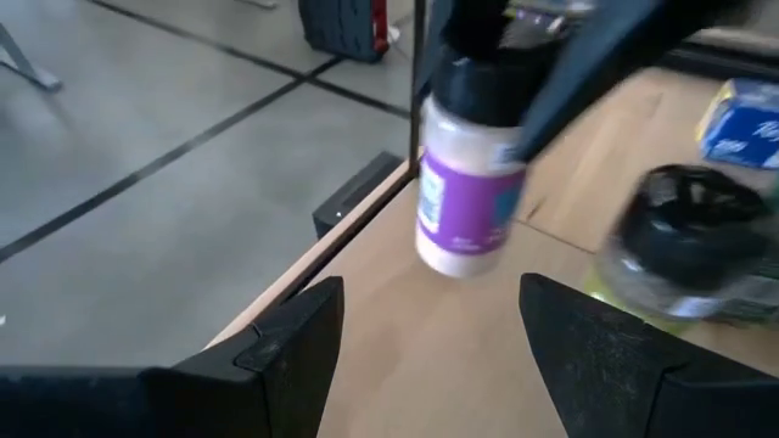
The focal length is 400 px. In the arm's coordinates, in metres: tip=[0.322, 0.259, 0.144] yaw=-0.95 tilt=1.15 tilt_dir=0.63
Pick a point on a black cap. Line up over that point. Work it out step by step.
Black cap: pixel (694, 239)
Spot straight below the gripper: (421, 423)
Error right in the picture: about 0.086 m
Error up in the picture: about 0.020 m
Picture right, in the arm's axes = (cos(yaw), sin(yaw)) = (cos(-0.95), sin(-0.95)) = (0.582, -0.813)
Picture up, in the arm's axes = (-sin(yaw), cos(yaw)) = (0.813, 0.582)
Move = error right * picture right + error up * picture up = 0.086 * (0.582, -0.813) + 0.020 * (0.813, 0.582) = (0.066, -0.058) m
Goal = tip + move = (0.322, 0.259) + (0.066, -0.058) = (0.388, 0.201) m
Length of the move = sqrt(0.066^2 + (-0.058)^2) = 0.088 m
Lined up already (within 0.02 m)? 0.088 >= 0.02, so no
